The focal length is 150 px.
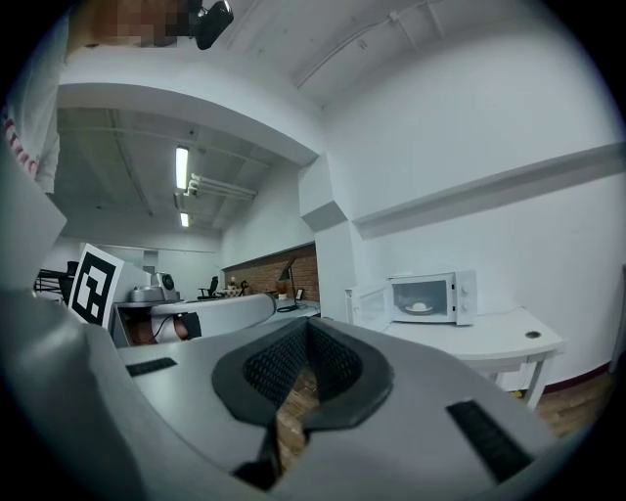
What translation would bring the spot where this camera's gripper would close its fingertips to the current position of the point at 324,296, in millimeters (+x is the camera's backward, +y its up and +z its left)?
(-1201, -412, -127)

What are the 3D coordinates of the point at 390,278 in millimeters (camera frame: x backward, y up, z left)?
(-752, -179, -441)

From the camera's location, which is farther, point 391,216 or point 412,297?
point 391,216

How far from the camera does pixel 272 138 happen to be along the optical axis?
1.05 meters

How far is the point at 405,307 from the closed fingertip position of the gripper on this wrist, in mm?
922

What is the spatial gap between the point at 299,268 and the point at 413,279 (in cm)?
146.5

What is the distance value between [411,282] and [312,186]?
3.625 ft

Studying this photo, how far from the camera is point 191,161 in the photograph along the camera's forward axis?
230.6 centimetres

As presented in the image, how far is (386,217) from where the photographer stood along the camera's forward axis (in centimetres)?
112.3

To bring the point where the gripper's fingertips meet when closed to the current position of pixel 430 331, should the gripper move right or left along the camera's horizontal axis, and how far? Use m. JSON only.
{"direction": "right", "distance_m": 0.562}

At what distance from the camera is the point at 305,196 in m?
1.38

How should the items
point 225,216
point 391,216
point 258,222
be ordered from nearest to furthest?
1. point 391,216
2. point 258,222
3. point 225,216

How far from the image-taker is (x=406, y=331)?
584 millimetres

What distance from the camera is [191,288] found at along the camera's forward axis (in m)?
4.48

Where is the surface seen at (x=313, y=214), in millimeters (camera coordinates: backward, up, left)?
(-1314, 283, -21)

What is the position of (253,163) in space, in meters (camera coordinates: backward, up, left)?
(-2.571, 1.607, 1.118)

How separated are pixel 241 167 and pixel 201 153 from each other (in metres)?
0.90

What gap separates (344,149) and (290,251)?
4.890 feet

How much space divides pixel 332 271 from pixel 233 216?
4.30 metres

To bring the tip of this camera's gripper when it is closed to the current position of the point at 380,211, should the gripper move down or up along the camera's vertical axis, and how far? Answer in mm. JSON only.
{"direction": "up", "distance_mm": 309}

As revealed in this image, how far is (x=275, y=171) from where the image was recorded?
2.48m

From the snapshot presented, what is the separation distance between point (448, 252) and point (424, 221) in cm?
27.2

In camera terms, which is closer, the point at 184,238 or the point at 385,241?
the point at 385,241

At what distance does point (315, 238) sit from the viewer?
147.3cm

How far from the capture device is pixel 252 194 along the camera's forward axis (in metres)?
3.08

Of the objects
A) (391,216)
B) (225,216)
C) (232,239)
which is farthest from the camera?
(225,216)

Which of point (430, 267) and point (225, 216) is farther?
point (225, 216)
